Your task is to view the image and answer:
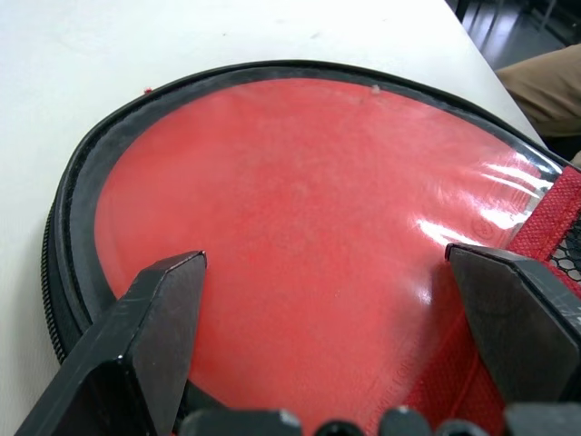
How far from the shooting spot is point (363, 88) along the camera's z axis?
178 mm

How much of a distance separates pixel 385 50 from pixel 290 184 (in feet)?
0.613

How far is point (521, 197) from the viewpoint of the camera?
136 millimetres

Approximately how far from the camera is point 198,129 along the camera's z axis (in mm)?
150

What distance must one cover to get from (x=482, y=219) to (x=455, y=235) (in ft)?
0.051

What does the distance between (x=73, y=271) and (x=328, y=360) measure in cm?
7.1

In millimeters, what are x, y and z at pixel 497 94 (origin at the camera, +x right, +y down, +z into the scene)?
(135, -84, 232)

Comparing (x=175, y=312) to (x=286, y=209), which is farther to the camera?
(x=286, y=209)

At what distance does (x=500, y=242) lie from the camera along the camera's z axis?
0.119 metres

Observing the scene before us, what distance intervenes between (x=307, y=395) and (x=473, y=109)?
15.7 centimetres

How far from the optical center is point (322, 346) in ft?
0.313

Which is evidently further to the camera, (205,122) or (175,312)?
(205,122)

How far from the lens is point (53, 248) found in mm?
98

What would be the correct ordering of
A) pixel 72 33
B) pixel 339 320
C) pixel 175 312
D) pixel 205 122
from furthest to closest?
1. pixel 72 33
2. pixel 205 122
3. pixel 339 320
4. pixel 175 312

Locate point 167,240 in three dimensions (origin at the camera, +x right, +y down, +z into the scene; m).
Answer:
(-0.039, 0.006, 0.112)

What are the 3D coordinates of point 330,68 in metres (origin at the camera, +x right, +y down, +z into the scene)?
(0.020, -0.081, 0.187)

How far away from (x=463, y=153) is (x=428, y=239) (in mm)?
56

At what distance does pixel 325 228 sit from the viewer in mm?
121

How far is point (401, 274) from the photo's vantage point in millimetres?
110

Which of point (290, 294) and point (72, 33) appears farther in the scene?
point (72, 33)

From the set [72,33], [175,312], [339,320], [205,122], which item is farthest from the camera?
[72,33]

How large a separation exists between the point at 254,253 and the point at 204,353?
0.112 ft

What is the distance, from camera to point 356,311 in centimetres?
10.2
